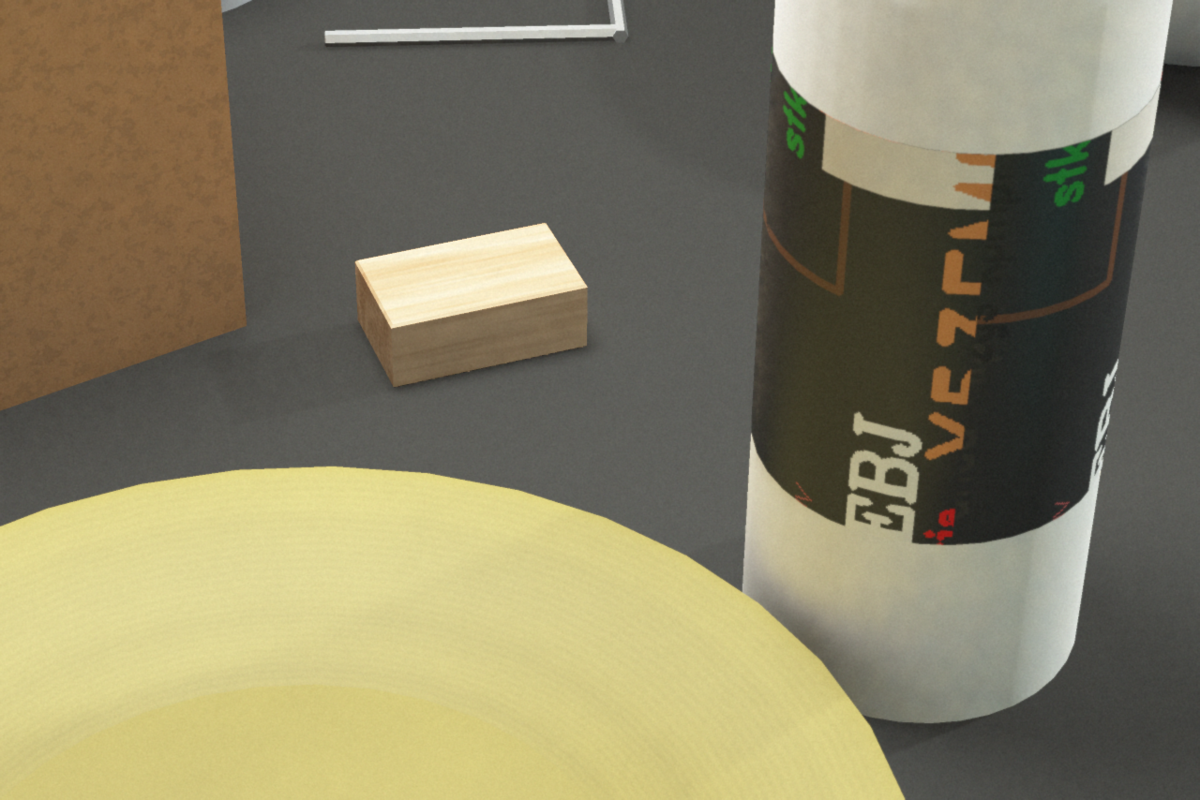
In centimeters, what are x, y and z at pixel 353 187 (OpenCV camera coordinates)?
(-5.4, -4.6, 61.5)

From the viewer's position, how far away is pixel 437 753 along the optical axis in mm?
471

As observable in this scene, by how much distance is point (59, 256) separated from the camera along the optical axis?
0.539 m

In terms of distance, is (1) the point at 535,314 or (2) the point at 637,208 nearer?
(1) the point at 535,314

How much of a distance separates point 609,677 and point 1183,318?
0.555 feet

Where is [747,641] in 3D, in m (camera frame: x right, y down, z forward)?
(0.025, 0.041, 0.475)

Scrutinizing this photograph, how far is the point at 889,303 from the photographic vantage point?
1.423 ft

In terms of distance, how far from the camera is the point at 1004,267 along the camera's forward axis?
1.401ft

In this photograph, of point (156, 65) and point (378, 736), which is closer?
point (378, 736)

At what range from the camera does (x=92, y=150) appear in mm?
530

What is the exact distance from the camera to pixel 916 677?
0.478 meters

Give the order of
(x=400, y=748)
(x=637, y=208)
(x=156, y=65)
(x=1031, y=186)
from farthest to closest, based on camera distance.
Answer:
(x=637, y=208)
(x=156, y=65)
(x=400, y=748)
(x=1031, y=186)

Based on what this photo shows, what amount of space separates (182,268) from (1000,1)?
212 mm

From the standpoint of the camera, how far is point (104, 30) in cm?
51.8

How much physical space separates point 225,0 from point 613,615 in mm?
247

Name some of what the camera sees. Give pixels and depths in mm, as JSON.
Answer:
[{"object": "block", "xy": [471, 303], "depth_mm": 554}]

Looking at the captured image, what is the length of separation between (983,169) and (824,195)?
0.027m

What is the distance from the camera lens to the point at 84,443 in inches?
21.37
